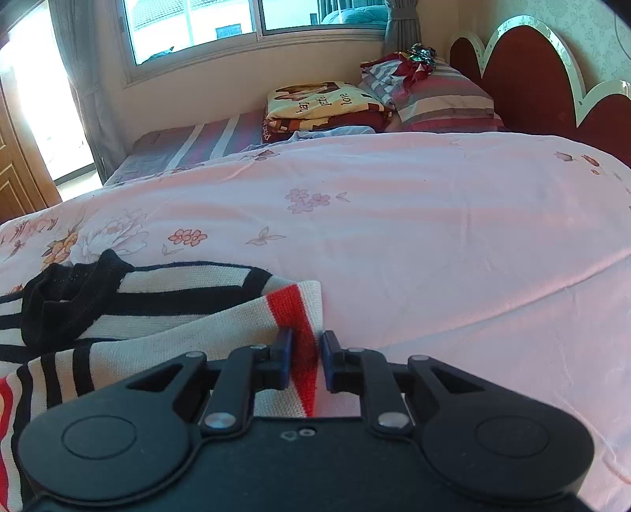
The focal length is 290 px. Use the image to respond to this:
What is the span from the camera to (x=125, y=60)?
47.08 inches

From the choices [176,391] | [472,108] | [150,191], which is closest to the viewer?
[176,391]

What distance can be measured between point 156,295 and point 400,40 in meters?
1.805

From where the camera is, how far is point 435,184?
266 millimetres

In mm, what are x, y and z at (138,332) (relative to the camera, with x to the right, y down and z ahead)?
(-117, 45, 173)

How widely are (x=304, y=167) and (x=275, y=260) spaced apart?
0.445 ft

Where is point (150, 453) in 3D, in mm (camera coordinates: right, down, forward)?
(-30, 36, 42)

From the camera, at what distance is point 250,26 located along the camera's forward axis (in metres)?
1.327

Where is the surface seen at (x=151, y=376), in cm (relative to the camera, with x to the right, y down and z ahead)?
(-4.6, 3.2, 7.3)

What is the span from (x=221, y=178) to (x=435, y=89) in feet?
3.337

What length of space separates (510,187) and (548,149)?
0.188 meters

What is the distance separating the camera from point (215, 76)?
137.4 centimetres

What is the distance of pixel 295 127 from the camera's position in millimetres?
1033

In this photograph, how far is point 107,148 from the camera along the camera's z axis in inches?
55.64

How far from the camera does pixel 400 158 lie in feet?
1.001

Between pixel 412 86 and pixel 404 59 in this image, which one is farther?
pixel 404 59

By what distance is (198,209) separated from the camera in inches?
10.81

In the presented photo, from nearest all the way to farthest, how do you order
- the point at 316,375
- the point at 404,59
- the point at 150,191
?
the point at 316,375, the point at 150,191, the point at 404,59

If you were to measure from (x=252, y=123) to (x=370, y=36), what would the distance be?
916 mm

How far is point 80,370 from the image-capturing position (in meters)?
0.141

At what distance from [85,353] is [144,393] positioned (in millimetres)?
143

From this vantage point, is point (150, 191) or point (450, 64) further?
point (450, 64)
